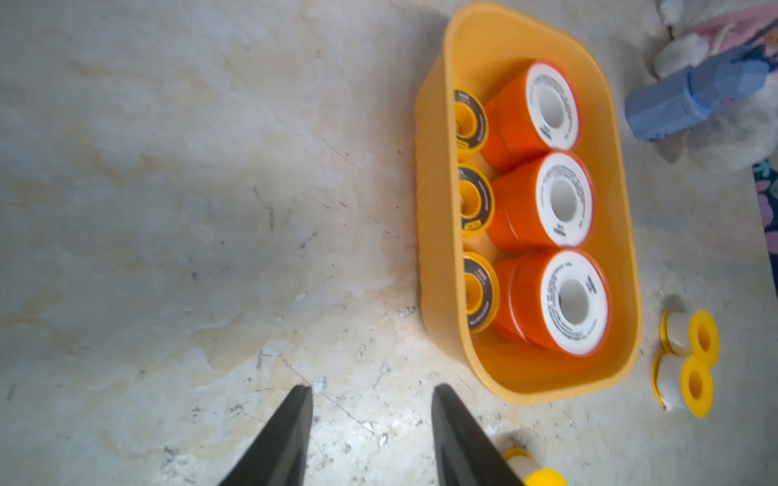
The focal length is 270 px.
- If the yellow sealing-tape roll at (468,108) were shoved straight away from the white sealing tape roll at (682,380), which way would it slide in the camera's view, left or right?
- left
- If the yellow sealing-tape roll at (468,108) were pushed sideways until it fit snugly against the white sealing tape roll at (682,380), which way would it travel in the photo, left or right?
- right
